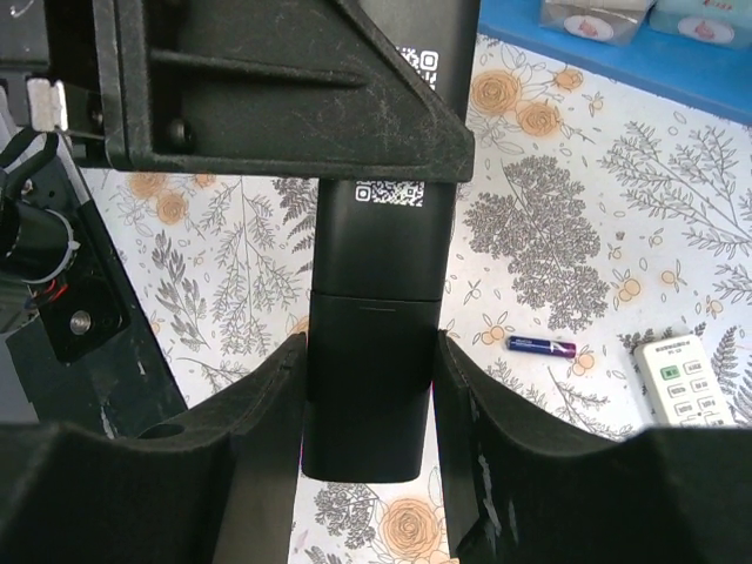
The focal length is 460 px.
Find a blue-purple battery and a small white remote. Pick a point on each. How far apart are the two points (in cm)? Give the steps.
Blue-purple battery: at (515, 343), depth ≈ 31.3 cm
Small white remote: at (683, 387), depth ≈ 27.7 cm
Offset across the image ≈ 9.5 cm
Depth offset = 31.3 - 27.7 = 3.6 cm
Straight-line distance = sqrt(offset across the image^2 + depth offset^2) = sqrt(9.5^2 + 3.6^2) = 10.2 cm
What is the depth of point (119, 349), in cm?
38.3
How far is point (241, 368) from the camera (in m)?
0.357
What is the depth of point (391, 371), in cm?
14.2
